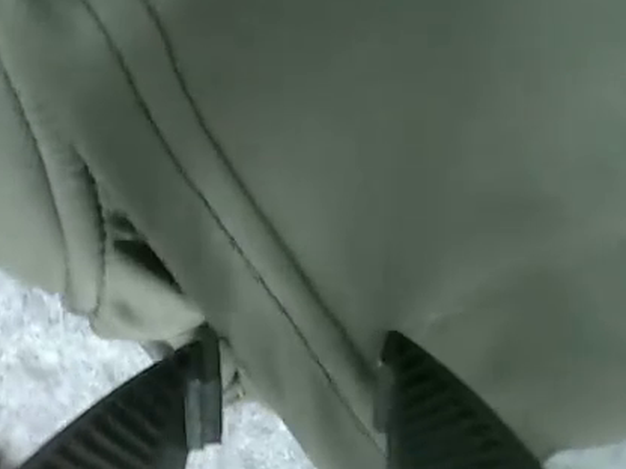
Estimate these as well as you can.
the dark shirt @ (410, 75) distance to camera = 5.2 in
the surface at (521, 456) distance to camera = 3.7 in
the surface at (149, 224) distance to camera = 5.1 in
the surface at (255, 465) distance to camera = 7.3 in
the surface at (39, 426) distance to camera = 6.6 in
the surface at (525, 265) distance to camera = 6.0 in
